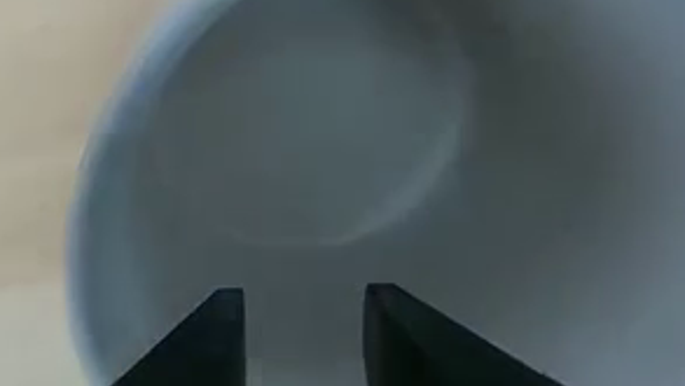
real distance the surface at (x=594, y=342) to the surface at (x=225, y=335) (cm) = 9
lens-to-surface at (x=653, y=258) distance (cm) = 14
nearer of the surface at (x=459, y=90) and the surface at (x=445, y=354) = surface at (x=445, y=354)
line length the surface at (x=653, y=258) to the surface at (x=379, y=57) (cm) = 8
